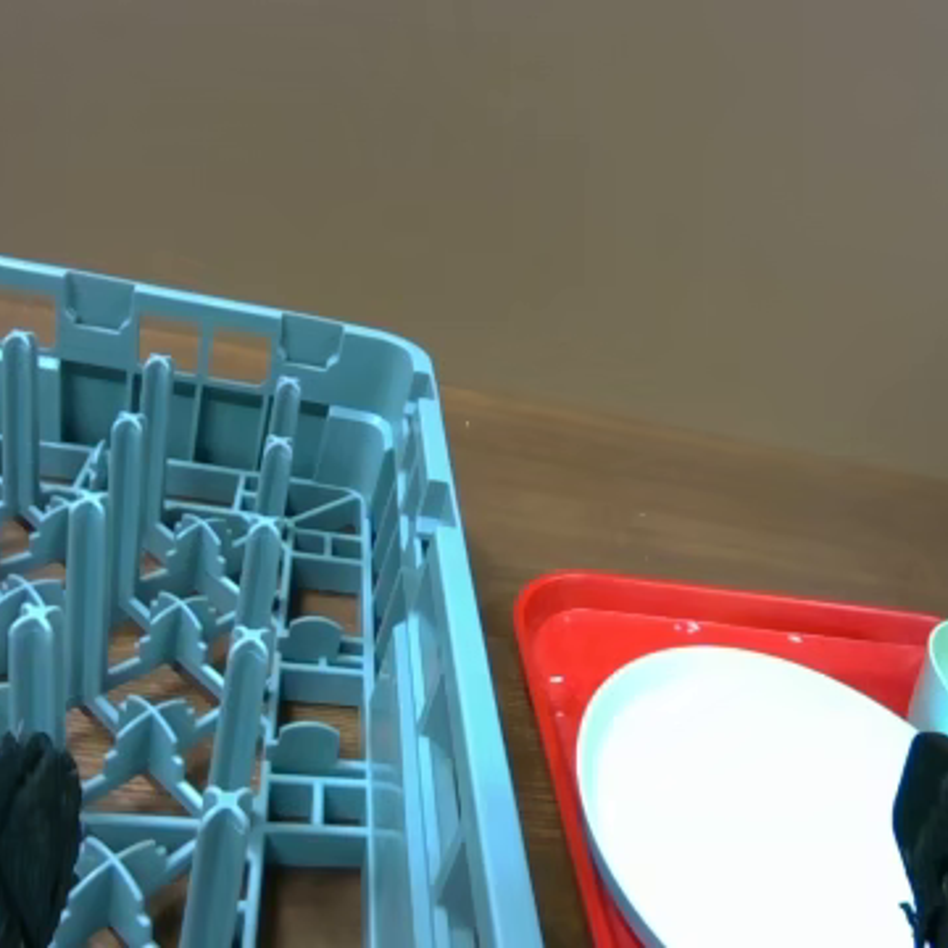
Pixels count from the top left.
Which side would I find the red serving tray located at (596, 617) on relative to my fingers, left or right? I'd say right.
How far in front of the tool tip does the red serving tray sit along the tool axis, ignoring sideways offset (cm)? 27.9 cm.
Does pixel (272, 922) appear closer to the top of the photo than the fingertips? No.
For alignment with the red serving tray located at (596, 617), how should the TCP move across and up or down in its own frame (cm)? Move 5.3 cm to the right and 17.7 cm down.
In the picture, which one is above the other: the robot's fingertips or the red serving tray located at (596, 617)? The red serving tray located at (596, 617) appears above the robot's fingertips in the picture.
